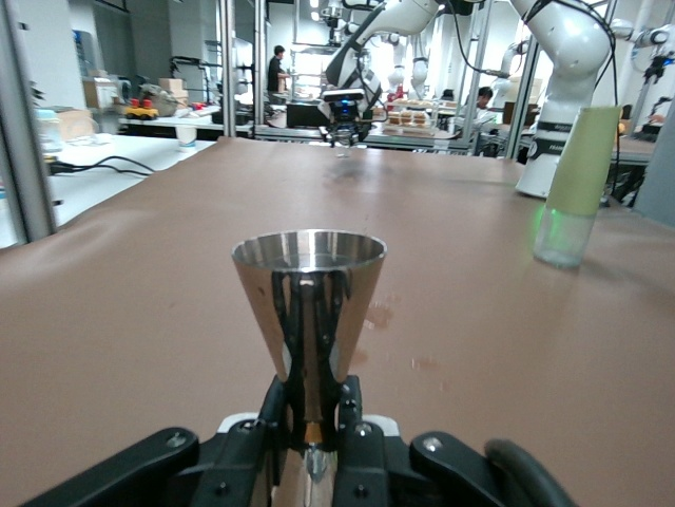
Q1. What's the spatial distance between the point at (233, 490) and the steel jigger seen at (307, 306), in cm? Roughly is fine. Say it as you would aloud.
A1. five centimetres

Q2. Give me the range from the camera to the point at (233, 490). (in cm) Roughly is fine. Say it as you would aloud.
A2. nine centimetres

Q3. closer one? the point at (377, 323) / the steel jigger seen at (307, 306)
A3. the steel jigger seen at (307, 306)

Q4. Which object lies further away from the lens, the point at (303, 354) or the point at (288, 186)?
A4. the point at (288, 186)

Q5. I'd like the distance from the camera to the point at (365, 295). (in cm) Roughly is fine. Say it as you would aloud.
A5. twelve centimetres

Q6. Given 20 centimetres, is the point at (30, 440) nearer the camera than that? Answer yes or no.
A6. no

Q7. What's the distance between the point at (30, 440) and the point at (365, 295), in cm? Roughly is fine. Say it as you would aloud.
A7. twenty-nine centimetres

